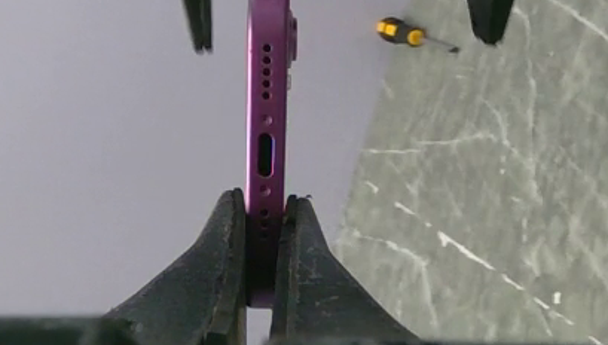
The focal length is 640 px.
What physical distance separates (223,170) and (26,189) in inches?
9.20

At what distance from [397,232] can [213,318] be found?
0.580 m

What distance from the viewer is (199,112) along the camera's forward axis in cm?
78.0

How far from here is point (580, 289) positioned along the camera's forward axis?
38.0cm

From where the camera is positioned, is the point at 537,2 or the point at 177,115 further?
the point at 177,115

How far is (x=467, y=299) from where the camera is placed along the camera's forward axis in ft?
1.630

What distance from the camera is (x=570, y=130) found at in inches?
16.60

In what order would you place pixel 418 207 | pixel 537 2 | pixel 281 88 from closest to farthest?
pixel 281 88, pixel 537 2, pixel 418 207

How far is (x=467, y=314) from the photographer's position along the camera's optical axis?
1.612 ft

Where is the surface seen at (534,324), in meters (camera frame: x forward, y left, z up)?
(0.412, -0.146, -0.096)

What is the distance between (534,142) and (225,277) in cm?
40.5

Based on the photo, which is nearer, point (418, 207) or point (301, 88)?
point (418, 207)

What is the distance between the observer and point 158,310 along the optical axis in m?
0.082

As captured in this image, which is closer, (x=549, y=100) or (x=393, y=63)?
(x=549, y=100)

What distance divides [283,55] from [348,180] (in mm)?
718

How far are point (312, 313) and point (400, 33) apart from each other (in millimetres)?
684

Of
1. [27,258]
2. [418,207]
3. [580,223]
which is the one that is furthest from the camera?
[27,258]

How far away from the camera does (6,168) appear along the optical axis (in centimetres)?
74.8

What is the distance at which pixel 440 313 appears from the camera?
52.8cm

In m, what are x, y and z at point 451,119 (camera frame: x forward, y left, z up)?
(0.597, -0.137, 0.050)

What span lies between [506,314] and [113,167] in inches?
19.80

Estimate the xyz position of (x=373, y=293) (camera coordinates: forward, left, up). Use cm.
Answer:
(67.3, -7.2, -12.4)

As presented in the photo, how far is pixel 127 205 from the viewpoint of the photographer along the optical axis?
30.93 inches
